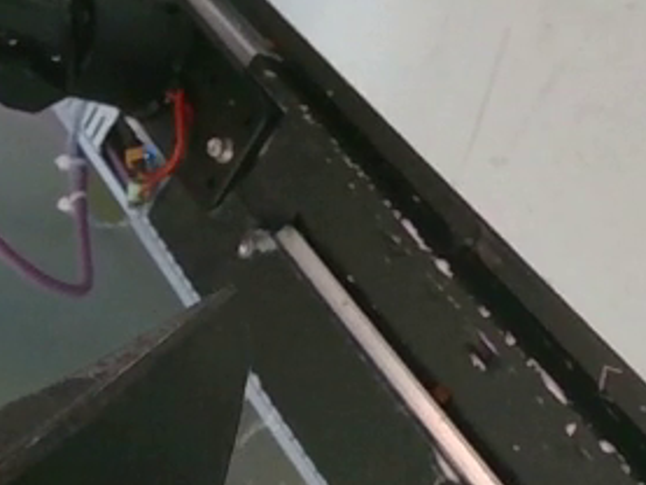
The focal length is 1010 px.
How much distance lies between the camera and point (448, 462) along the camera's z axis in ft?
1.43

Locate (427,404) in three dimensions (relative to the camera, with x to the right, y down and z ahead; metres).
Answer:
(0.047, 0.071, 0.446)

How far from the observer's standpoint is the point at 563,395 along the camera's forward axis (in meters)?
0.40

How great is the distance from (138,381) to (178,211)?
47.0 centimetres

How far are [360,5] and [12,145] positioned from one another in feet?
1.00

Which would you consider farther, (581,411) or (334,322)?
(334,322)

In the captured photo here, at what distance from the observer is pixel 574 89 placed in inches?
16.17

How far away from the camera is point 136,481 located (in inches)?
4.50

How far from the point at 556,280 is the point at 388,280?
0.299ft

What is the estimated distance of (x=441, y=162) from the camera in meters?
0.46

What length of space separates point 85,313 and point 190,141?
133 millimetres

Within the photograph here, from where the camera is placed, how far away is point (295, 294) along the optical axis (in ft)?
1.67

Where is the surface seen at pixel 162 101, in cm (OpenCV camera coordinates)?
(-8.5, -7.8, 58.3)

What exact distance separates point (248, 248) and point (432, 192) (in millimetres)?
113

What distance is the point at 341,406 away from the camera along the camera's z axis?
0.48 metres

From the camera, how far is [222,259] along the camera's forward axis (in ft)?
1.80

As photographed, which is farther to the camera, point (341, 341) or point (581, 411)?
point (341, 341)

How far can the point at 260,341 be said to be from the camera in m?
0.52

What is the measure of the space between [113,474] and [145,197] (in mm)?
497

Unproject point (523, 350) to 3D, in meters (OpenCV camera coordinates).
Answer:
(0.085, 0.046, 0.417)
